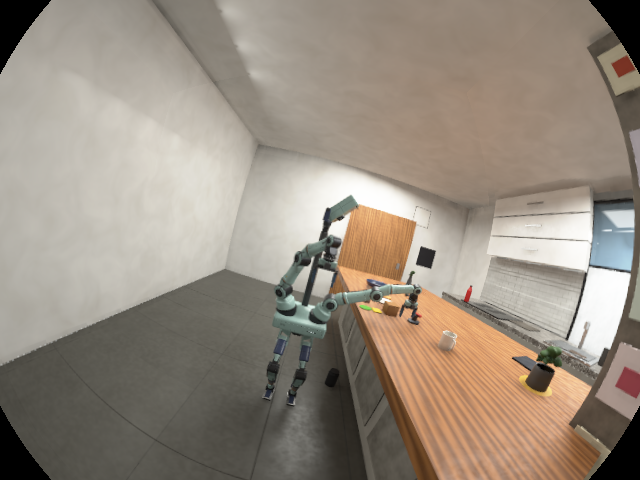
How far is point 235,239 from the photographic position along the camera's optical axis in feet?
15.295

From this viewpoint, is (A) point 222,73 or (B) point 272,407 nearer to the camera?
(B) point 272,407

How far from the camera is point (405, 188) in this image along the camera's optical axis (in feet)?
15.104

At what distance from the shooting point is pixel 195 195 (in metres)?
2.799

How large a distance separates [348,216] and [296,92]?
288.0 centimetres

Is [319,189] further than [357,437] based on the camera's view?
Yes

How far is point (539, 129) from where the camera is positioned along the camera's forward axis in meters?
1.144

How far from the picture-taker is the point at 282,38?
131.4 centimetres

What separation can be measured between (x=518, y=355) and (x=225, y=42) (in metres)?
3.751

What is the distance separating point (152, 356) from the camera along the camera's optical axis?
51.43 inches

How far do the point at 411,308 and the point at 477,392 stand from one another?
81.5 centimetres

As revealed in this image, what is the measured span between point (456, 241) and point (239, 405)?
539.8 centimetres

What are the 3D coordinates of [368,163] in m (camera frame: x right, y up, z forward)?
(0.983, 1.551, 4.143)

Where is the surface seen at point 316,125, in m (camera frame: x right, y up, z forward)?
(-0.055, 1.785, 3.064)

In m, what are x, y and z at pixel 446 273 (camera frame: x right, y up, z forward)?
(3.118, -0.826, 4.688)

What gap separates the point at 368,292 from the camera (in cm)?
143.1

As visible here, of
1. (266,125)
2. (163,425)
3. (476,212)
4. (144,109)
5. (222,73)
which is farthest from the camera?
(476,212)

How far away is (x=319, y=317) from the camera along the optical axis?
1.453 metres

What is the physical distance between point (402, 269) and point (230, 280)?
370.6 centimetres

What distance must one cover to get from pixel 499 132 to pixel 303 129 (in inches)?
114.59

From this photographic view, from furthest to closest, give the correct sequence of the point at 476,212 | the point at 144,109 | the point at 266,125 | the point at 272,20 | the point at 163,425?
the point at 476,212, the point at 266,125, the point at 144,109, the point at 272,20, the point at 163,425

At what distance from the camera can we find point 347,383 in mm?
1878

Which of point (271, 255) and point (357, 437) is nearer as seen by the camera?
point (357, 437)
